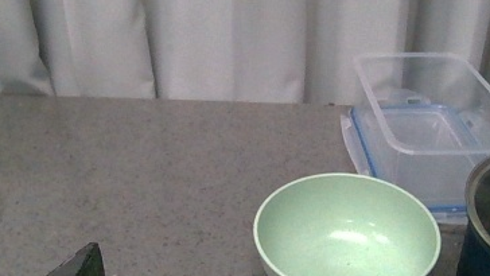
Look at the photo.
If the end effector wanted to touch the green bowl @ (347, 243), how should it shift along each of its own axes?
right 57 mm / down 234 mm / forward 269 mm
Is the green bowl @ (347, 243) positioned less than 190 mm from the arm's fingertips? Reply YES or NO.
NO
